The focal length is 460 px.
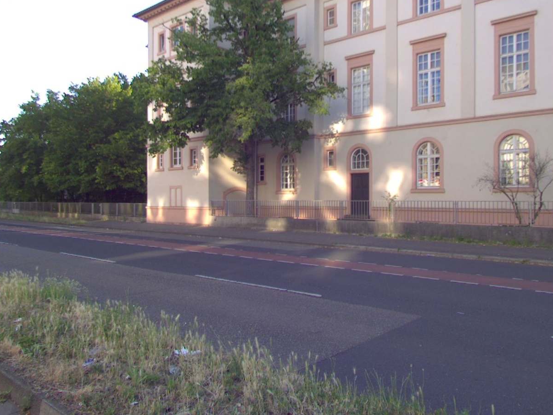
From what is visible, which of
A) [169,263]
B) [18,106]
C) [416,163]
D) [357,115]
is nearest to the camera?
[169,263]

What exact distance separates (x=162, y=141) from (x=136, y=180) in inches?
474

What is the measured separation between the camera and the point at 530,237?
14708mm

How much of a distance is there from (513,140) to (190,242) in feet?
53.1

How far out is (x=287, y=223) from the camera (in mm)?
21035

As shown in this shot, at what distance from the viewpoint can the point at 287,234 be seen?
19890 mm

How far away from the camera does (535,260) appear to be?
39.1 feet

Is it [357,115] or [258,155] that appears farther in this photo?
[258,155]

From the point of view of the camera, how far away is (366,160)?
23324 mm

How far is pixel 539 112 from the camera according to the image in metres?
18.1

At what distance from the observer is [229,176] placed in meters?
25.7

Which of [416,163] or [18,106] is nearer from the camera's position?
[416,163]

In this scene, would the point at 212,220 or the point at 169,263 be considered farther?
the point at 212,220

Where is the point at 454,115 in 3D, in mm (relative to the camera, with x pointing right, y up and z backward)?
(7805, 3917, -20329)

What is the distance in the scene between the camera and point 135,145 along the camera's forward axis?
33017 mm

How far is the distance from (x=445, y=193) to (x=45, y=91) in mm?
34114

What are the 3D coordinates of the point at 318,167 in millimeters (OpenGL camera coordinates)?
(2254, 2115, -24904)

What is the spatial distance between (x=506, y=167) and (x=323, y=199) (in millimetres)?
9040

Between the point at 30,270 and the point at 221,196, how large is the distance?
1600 centimetres

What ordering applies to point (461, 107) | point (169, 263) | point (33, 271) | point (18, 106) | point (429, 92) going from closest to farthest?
point (33, 271) → point (169, 263) → point (461, 107) → point (429, 92) → point (18, 106)

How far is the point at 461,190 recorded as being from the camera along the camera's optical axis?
20.1m

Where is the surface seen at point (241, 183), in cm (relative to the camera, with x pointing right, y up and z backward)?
(-208, 134, -2648)

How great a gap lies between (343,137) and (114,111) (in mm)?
18817
